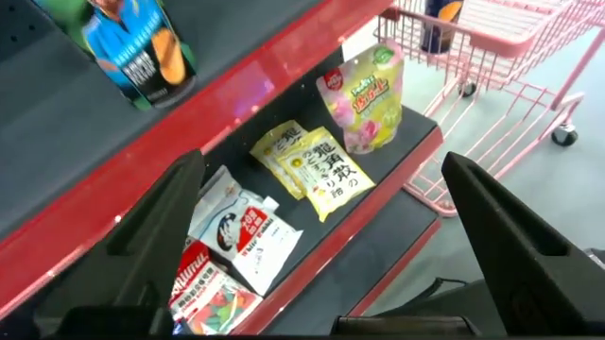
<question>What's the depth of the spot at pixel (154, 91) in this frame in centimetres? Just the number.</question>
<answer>22.5</answer>
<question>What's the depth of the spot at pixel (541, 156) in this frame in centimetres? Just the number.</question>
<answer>110.6</answer>
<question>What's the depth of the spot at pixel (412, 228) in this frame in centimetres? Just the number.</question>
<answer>97.6</answer>
